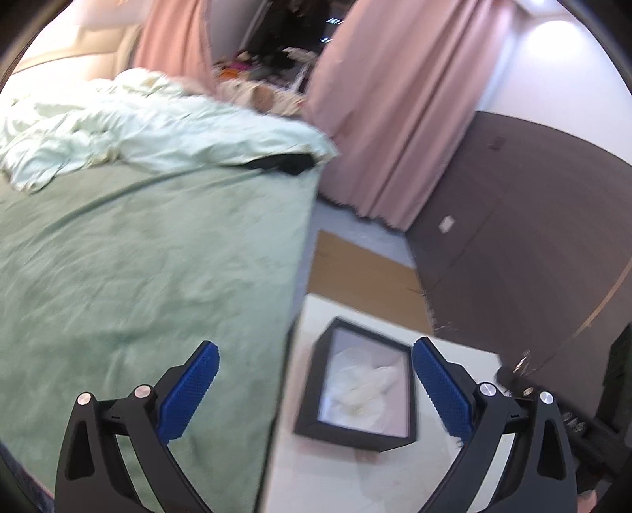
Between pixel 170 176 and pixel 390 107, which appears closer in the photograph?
pixel 170 176

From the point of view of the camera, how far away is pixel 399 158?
56.29 inches

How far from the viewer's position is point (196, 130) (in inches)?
21.99

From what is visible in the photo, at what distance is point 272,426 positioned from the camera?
206 mm

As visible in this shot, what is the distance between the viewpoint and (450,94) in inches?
42.35

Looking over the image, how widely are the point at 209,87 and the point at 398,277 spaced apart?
1825 millimetres

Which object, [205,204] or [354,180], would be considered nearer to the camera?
[205,204]

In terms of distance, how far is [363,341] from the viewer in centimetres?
26.3

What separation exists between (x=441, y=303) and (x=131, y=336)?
4.275 feet

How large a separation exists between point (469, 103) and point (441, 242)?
40.07 inches

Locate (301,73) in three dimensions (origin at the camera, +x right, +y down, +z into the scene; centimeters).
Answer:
(-10.2, -137.4, 127.3)

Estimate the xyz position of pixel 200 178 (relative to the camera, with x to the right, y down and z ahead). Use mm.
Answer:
(-259, -206, 473)

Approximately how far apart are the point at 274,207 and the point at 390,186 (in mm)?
1281

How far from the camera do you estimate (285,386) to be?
0.238m

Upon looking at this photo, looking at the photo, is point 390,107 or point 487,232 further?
point 390,107

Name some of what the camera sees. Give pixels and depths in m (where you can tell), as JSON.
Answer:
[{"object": "sheer white pouch", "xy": [367, 382], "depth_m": 0.266}, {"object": "green bed", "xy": [138, 256], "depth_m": 0.267}, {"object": "dark wall", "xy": [533, 236]}]

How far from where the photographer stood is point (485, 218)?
998 millimetres

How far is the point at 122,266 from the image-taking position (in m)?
0.243
